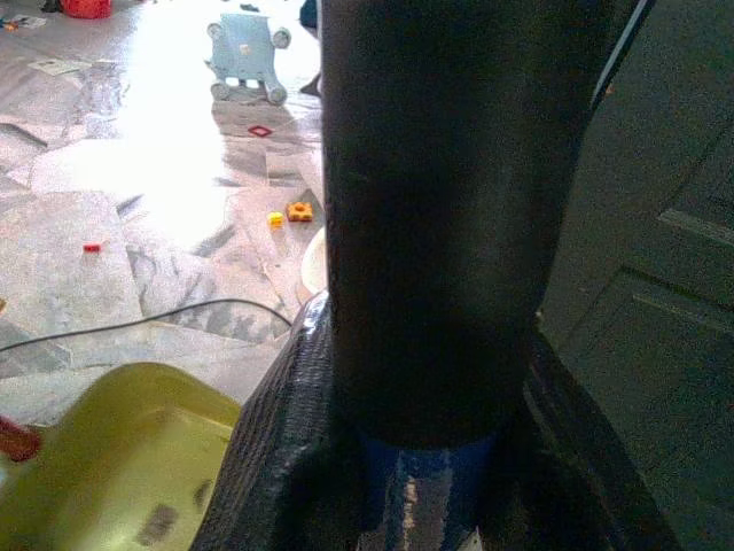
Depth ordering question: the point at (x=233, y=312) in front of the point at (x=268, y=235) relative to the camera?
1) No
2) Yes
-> 2) Yes
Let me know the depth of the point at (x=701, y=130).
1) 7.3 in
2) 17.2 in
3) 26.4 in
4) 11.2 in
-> 2) 17.2 in
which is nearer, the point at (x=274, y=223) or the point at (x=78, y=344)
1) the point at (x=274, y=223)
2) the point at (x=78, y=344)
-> 2) the point at (x=78, y=344)
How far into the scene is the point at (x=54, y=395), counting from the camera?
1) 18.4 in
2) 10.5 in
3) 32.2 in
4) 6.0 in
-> 3) 32.2 in
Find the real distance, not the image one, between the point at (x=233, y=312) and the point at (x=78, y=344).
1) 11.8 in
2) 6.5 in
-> 1) 11.8 in
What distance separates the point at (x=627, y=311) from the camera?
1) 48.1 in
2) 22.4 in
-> 2) 22.4 in
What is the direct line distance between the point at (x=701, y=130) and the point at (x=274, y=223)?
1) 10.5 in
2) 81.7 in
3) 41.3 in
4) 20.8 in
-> 3) 41.3 in
